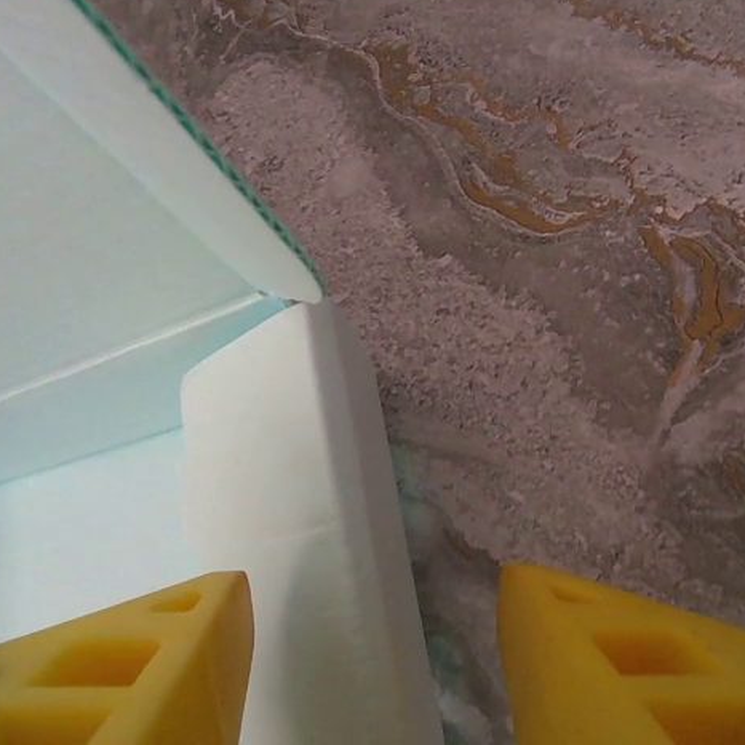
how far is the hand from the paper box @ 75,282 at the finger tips about 6.8 centimeters
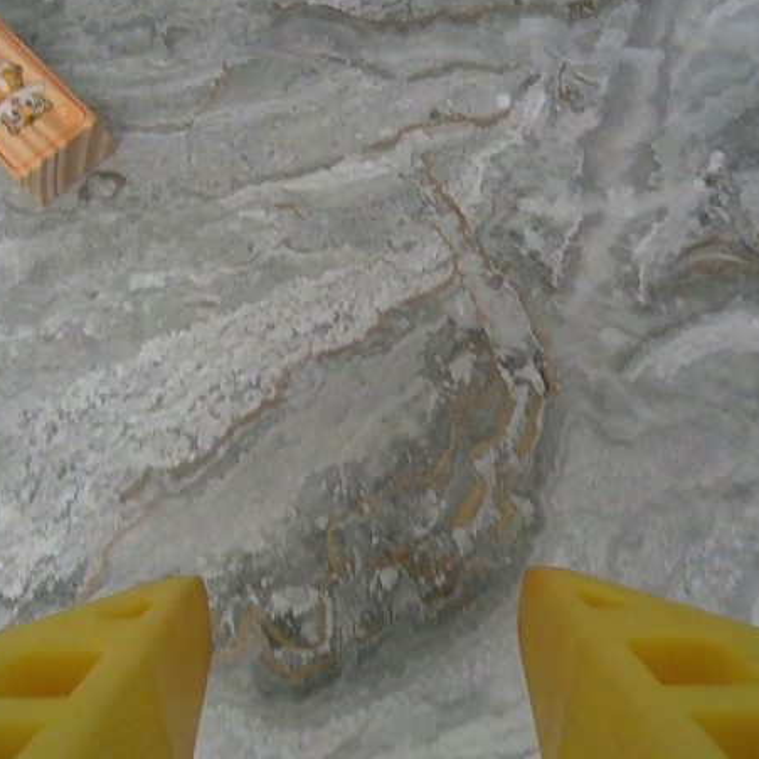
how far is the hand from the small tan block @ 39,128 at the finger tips about 16.7 centimeters
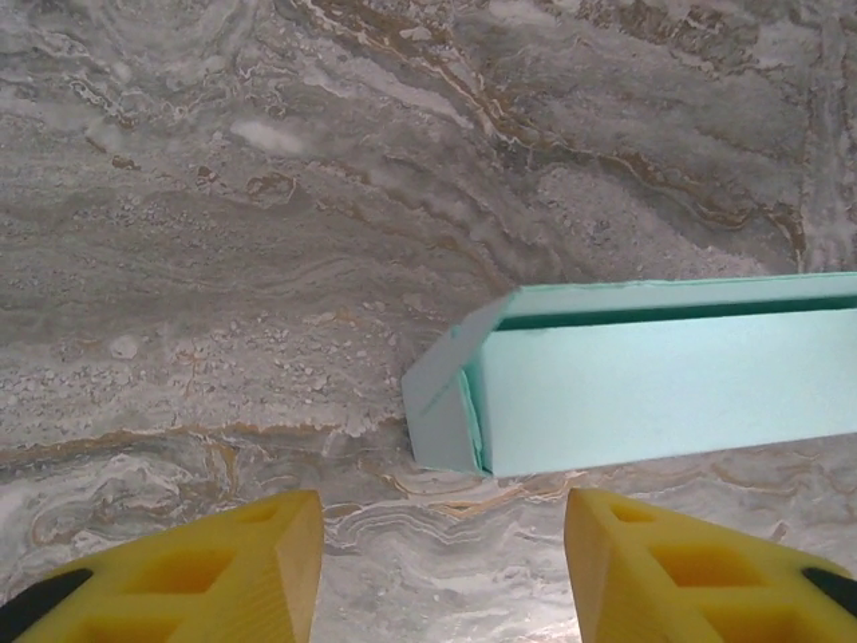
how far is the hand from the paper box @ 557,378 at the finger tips about 6.4 centimeters
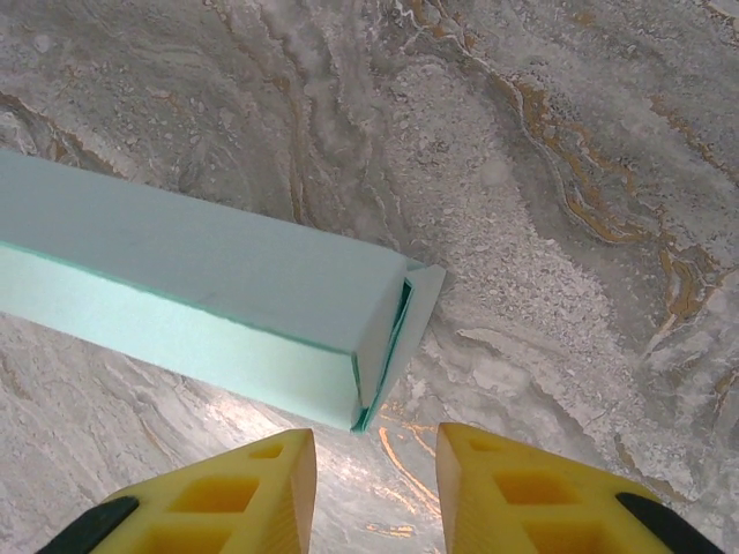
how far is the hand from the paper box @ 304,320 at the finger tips about 3.2 centimeters
